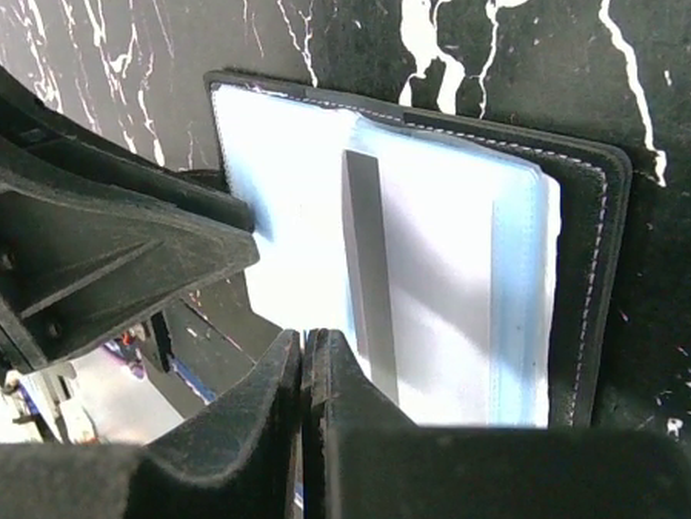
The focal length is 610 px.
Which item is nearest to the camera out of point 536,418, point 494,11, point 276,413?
point 276,413

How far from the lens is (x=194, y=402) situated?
0.409m

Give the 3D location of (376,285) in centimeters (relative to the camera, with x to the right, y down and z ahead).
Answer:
(0.9, 0.8, 17.9)

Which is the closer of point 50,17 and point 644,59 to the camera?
point 644,59

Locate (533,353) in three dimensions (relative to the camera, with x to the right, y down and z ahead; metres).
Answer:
(0.045, 0.022, 0.144)

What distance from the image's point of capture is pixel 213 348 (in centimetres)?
34.5

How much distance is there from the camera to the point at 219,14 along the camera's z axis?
20.7 centimetres

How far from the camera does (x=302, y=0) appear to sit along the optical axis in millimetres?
173

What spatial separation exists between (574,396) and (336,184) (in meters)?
0.085

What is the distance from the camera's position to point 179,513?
4.6cm

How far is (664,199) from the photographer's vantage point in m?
0.117

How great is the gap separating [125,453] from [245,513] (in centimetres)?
2.8

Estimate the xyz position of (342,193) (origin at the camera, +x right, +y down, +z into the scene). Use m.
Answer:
(-0.001, -0.019, 0.175)

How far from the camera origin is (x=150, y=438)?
1.847 feet

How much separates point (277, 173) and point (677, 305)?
0.408 ft

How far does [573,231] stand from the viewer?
0.129 m

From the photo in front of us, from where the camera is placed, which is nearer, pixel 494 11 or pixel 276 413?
pixel 276 413

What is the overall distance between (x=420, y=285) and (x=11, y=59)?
0.397 m

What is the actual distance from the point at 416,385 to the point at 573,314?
6.0cm

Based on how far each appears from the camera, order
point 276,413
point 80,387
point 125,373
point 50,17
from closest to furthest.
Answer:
point 276,413 < point 50,17 < point 125,373 < point 80,387

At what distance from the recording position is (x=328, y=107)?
0.177m

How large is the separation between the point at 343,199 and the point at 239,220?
59mm
